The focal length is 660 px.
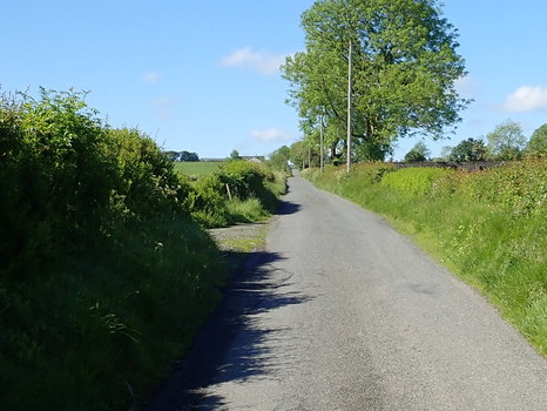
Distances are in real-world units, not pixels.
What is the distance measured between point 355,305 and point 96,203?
13.7ft

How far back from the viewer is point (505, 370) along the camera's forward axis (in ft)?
21.2

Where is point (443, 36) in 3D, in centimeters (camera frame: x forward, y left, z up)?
(5348, -1353, 1324)

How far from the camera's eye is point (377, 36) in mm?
51327

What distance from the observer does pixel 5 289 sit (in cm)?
654

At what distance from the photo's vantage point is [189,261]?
1158 cm

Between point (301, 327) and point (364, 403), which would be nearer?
point (364, 403)

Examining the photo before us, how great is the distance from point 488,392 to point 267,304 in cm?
498

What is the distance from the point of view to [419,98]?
4695cm

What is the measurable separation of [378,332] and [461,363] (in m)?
1.56

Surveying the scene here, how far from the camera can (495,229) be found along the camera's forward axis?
12740 millimetres

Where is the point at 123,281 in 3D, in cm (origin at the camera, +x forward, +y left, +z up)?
(861, 191, -99)

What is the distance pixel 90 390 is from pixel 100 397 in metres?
0.12

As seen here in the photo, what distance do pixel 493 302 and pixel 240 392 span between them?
15.8ft

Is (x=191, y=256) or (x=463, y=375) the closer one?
(x=463, y=375)

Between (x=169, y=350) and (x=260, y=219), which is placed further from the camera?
(x=260, y=219)

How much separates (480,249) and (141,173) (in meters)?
7.01

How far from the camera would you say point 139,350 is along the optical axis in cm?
708

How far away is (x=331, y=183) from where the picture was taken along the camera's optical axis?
2105 inches

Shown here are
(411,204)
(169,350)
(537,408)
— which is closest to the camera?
(537,408)

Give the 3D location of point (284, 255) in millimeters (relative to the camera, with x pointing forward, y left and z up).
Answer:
(15837, -280, -1212)

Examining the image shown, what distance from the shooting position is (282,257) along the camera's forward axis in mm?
15476

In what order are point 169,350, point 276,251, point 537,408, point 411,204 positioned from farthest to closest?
point 411,204
point 276,251
point 169,350
point 537,408
